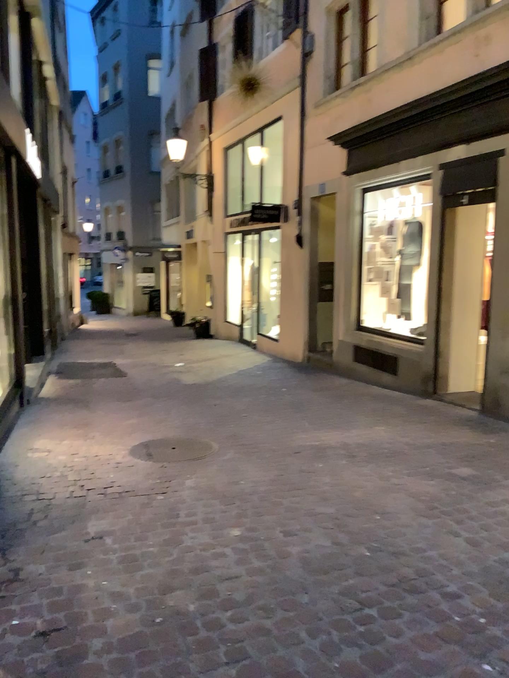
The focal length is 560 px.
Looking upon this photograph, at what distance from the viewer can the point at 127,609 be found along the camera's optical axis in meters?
2.27

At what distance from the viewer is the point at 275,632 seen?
213 cm

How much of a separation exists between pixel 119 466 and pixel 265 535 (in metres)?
1.49

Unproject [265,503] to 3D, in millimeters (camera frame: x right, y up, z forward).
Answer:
(70, -1031, 3379)

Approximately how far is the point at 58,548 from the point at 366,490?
1.87 m

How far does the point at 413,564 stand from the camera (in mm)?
2641

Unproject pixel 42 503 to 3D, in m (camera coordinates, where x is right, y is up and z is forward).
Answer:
(-1.24, -1.01, 3.31)

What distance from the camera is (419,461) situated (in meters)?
4.15

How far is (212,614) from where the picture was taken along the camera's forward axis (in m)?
2.25

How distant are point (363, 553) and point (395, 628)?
577mm

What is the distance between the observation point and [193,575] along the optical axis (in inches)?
100

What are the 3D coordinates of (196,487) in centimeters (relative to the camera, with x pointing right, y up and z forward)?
(-37, -101, 365)

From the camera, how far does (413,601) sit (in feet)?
7.68

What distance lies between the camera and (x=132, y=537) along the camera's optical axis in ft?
9.47

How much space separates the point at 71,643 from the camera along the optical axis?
2059 millimetres
